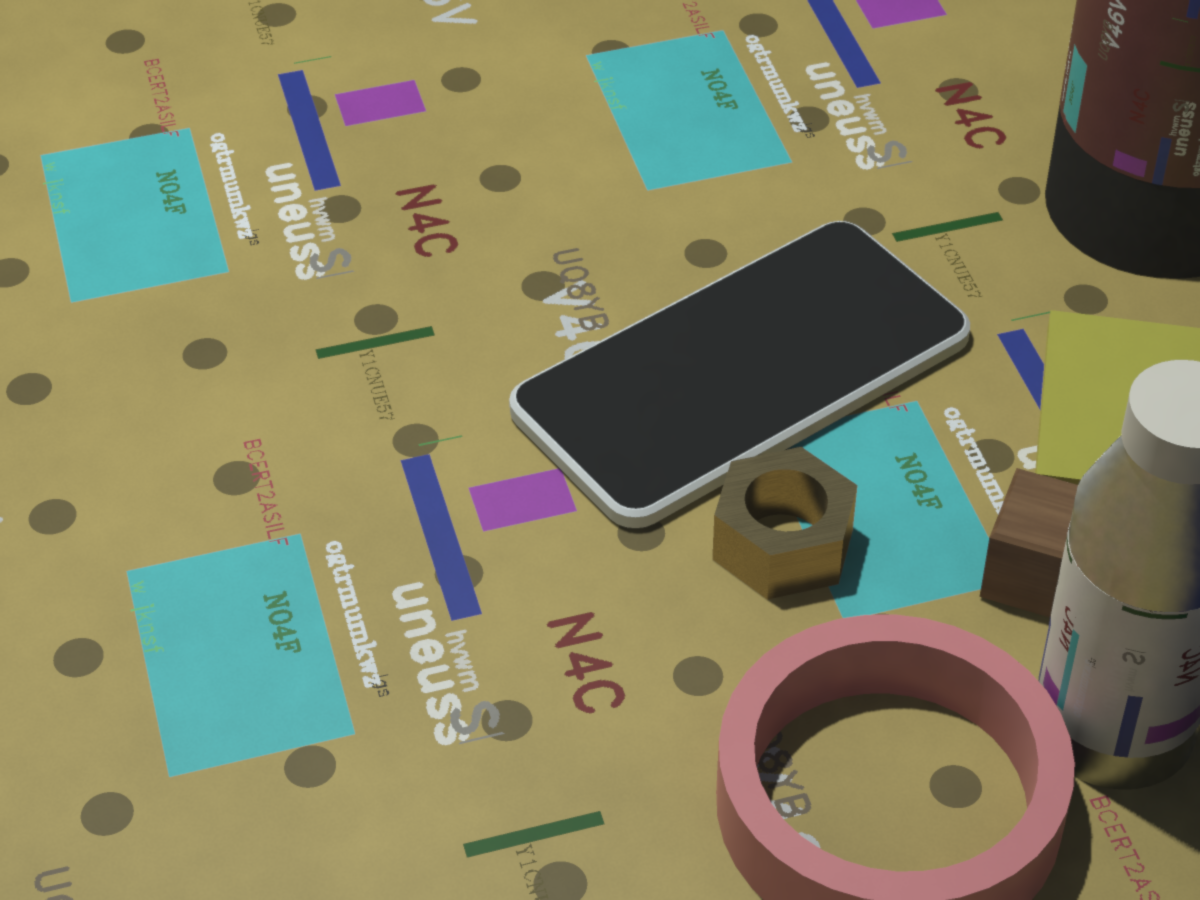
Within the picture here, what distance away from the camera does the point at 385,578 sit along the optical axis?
741 millimetres

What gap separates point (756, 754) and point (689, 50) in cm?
32.3

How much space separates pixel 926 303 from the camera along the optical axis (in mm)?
808

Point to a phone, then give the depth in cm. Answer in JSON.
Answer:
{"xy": [736, 371], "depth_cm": 78.8}

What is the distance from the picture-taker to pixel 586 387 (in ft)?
2.569

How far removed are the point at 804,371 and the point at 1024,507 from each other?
98mm

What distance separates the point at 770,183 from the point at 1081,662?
0.855ft

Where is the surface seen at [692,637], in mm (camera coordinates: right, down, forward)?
(27, 55, 725)

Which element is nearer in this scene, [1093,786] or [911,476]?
[1093,786]

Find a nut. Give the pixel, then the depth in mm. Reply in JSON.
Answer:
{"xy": [784, 494], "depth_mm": 751}

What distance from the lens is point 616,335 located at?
2.621ft

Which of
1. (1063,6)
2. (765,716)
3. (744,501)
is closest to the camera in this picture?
(765,716)

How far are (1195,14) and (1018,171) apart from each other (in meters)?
0.125

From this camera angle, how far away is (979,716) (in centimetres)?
69.9

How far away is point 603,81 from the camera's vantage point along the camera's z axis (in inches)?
35.45

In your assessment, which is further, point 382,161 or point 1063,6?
point 1063,6

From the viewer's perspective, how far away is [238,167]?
2.851ft

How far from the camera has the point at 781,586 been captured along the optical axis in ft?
2.399

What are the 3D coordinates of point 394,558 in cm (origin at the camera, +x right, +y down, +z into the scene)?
(-6.2, 3.3, 74.6)
